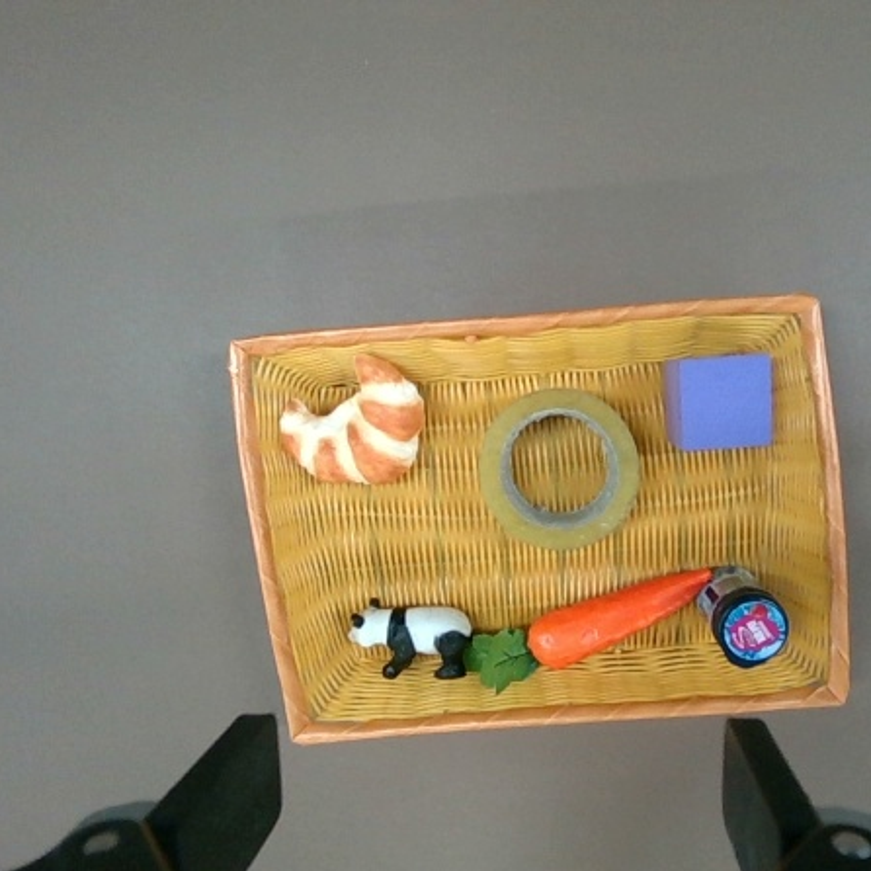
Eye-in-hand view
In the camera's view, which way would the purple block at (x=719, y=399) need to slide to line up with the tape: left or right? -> Left.
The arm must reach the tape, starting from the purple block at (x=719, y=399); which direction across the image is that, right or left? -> Left.
